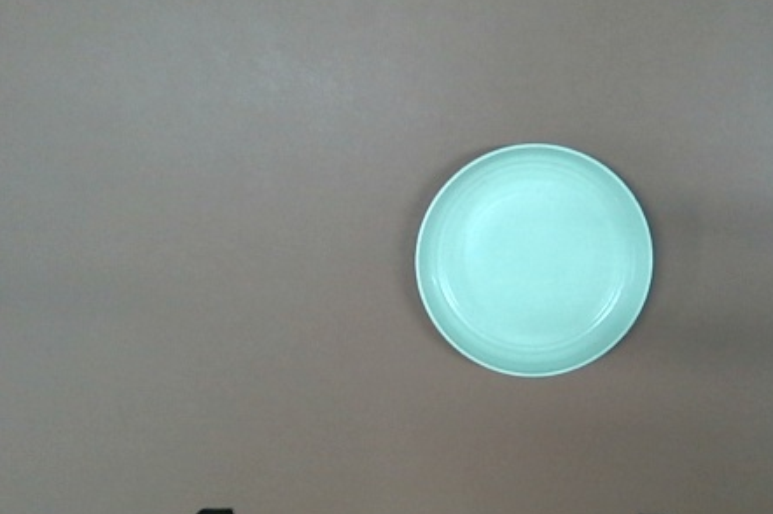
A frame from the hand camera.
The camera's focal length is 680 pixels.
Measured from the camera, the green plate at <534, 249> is 59.2 cm away.
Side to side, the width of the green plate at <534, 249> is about 19.8 cm.
